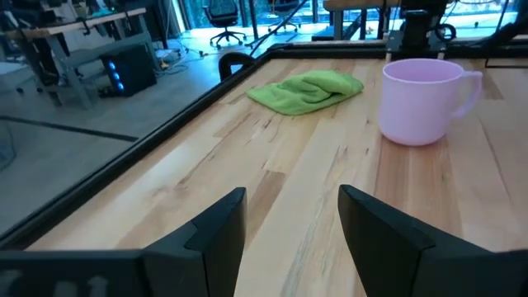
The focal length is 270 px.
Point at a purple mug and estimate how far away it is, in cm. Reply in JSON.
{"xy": [419, 100], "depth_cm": 29.7}
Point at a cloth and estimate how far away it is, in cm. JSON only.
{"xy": [308, 89], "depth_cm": 44.5}
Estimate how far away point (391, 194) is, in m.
0.28
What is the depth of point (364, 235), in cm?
8.3
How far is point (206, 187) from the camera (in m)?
0.33
